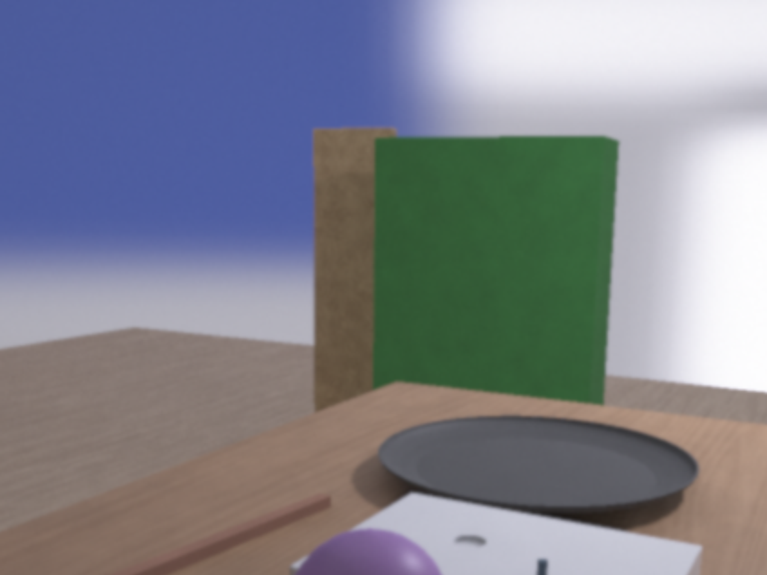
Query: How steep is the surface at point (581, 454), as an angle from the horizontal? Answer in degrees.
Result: 0°
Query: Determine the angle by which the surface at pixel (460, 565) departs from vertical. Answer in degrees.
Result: 90°
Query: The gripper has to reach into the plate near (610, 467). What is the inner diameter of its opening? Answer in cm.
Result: 22.8 centimeters
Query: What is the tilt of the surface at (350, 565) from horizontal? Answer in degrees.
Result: 34°
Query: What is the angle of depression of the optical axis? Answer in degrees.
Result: 5°
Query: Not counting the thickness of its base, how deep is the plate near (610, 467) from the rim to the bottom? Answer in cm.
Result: 1.3 centimeters
